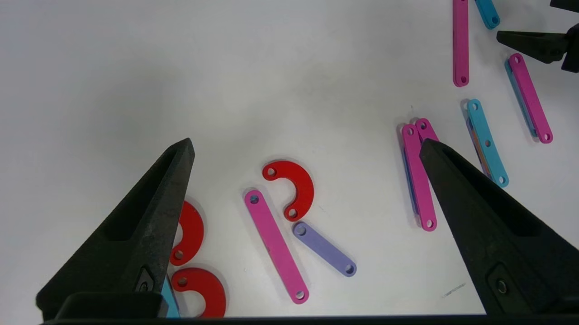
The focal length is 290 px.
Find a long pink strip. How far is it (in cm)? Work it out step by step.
Pixel: (410, 138)
Edges: (408, 124), (429, 231)
Size in pixels = √((429 − 408)² + (231 − 124)²) = 109 px
Physical size ≈ 12.9 cm
Depth = focal length × physical size / size in pixels = 290 × 12.9 / 109 = 34.3 cm
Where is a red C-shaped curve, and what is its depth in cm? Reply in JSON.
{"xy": [282, 168], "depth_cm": 32.1}
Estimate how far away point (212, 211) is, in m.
0.306
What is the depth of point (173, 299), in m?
0.281
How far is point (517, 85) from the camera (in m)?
0.393
